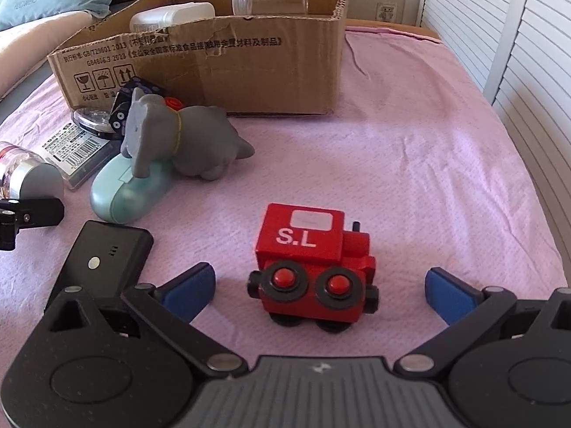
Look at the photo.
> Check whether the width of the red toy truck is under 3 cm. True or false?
False.
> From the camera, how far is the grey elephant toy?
About 17.4 cm.
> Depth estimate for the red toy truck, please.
About 12.8 cm.
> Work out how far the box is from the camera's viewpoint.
About 20.4 cm.
